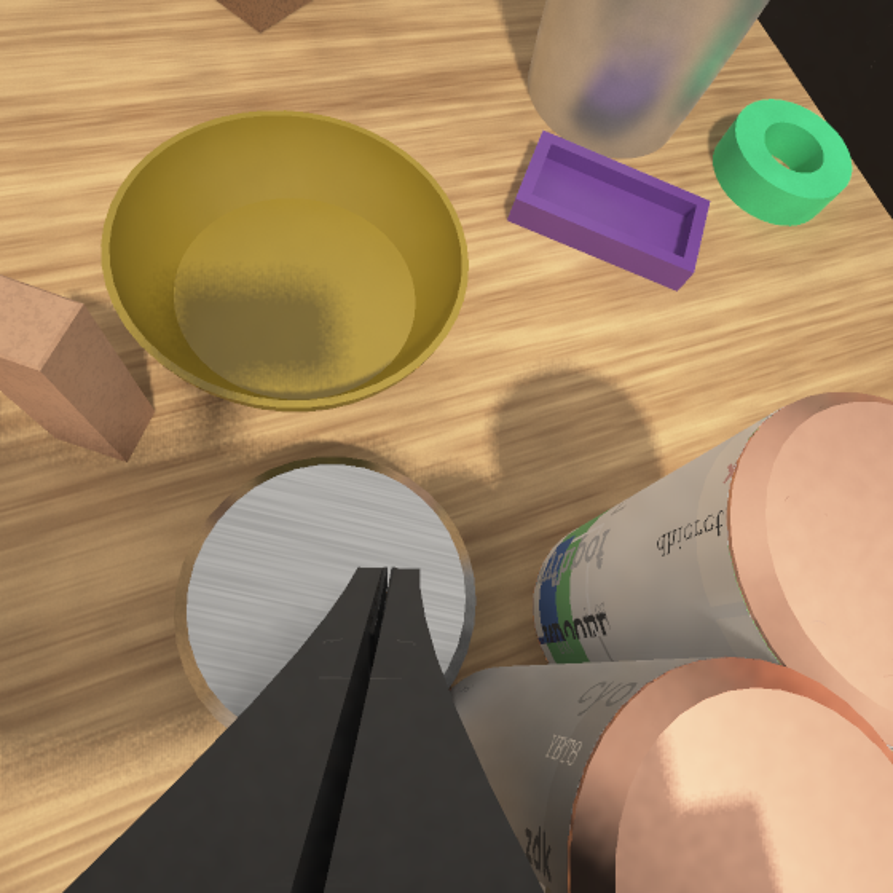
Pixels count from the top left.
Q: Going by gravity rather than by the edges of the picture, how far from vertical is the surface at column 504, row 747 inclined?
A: 0 degrees
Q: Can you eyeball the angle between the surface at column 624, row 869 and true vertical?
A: 89 degrees
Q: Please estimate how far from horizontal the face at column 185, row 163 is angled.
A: 70 degrees
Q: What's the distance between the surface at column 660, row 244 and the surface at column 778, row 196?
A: 2.6 inches
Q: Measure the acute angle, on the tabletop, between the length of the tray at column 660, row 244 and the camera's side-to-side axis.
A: 19 degrees
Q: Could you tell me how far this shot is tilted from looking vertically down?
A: 23 degrees
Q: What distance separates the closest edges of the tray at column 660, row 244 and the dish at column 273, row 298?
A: 1.8 inches
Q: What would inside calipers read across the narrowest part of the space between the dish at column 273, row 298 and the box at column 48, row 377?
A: 0.3 inches
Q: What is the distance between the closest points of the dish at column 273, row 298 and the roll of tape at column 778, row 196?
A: 6.3 inches
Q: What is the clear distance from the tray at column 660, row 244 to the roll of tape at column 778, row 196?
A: 1.1 inches
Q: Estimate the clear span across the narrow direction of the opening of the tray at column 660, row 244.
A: 1.3 inches
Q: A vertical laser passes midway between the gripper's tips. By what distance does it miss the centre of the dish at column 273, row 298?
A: 4.8 inches
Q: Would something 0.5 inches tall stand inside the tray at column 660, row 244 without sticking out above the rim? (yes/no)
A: no
